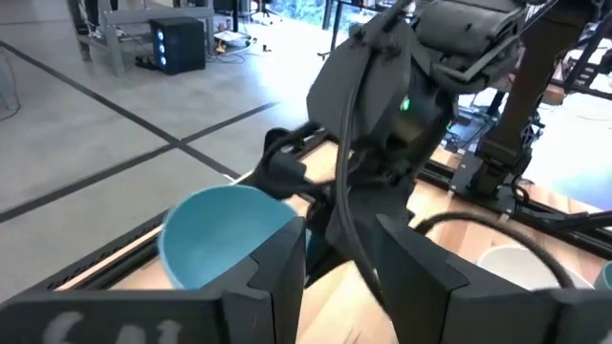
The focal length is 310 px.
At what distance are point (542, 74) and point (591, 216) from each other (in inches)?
11.82

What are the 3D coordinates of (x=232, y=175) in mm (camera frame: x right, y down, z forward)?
(-496, 1, 2016)

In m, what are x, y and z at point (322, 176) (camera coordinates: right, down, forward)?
(0.028, 0.002, 0.648)

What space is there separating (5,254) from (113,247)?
1.431m

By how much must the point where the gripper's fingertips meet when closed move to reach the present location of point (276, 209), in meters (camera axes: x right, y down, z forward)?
(-0.046, 0.020, 0.239)

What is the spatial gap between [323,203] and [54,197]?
1.991 metres

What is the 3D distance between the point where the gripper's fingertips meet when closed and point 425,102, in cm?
14.2

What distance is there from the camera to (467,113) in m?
2.926

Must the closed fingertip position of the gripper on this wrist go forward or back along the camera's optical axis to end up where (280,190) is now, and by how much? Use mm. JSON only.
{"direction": "forward", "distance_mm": 152}

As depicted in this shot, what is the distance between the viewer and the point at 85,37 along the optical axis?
335.9cm

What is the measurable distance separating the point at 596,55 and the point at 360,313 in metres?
2.171

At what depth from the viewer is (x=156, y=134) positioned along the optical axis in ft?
7.635

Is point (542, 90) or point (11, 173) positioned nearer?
point (542, 90)

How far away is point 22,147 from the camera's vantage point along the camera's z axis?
2002 millimetres

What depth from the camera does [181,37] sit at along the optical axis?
3205 millimetres

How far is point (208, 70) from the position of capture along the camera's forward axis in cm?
354.3

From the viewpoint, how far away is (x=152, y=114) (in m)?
2.571

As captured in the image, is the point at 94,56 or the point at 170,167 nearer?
the point at 170,167

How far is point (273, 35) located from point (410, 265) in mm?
5607

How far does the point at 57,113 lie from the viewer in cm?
240.4

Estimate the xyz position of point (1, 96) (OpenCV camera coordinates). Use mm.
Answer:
(-2429, -618, 2425)

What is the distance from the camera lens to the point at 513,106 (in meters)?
0.499

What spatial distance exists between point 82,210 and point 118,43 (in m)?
2.317

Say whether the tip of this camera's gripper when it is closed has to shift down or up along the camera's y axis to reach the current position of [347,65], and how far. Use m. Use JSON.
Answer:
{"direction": "up", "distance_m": 0.087}

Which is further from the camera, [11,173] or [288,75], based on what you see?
[288,75]

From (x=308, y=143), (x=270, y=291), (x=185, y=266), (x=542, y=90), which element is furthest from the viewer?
(x=308, y=143)

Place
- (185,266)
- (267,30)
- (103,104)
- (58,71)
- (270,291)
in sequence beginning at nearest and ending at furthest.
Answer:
(270,291)
(185,266)
(103,104)
(58,71)
(267,30)
